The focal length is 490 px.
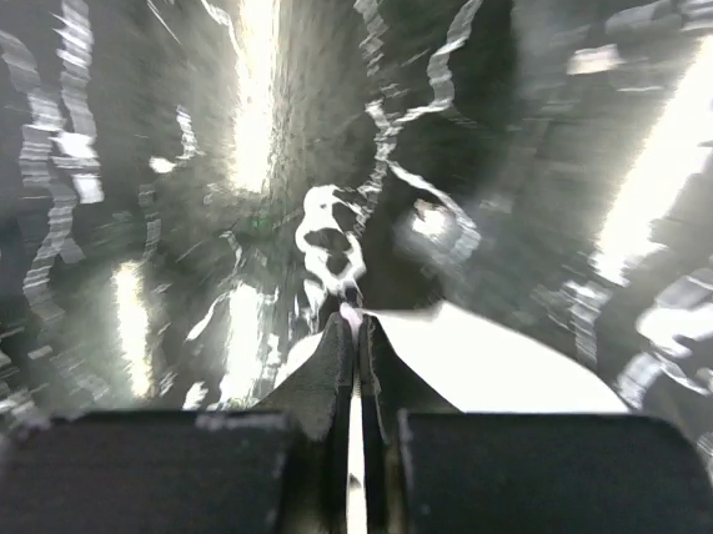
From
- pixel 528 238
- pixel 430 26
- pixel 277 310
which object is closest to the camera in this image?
pixel 430 26

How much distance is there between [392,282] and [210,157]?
77 millimetres

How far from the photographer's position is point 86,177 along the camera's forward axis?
17.4cm

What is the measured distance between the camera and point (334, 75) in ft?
0.465

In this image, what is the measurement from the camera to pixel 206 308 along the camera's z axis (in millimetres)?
202

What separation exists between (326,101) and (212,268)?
0.265 feet

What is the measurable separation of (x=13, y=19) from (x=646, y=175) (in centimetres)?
19.6

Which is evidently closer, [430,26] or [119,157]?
[430,26]

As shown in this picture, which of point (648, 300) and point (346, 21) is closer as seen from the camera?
point (346, 21)

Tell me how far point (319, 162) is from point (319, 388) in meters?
0.088

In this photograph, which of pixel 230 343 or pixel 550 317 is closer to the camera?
pixel 550 317

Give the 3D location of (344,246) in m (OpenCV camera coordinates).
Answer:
(-0.004, -0.007, 0.175)

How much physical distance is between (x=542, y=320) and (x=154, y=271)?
5.94 inches

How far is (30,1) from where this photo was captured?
0.143m

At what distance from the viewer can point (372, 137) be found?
5.92 inches

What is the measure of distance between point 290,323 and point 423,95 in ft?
0.342

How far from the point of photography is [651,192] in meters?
0.147

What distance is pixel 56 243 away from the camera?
19.4cm

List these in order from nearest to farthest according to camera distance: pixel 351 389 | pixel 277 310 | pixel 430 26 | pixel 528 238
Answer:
pixel 351 389
pixel 430 26
pixel 528 238
pixel 277 310

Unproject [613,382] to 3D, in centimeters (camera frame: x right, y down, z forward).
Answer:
(10.2, 4.6, 19.1)

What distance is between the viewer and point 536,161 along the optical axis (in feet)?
0.482

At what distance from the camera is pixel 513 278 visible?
6.75 inches

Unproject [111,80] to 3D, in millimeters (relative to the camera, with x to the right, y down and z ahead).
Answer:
(-77, -59, 153)
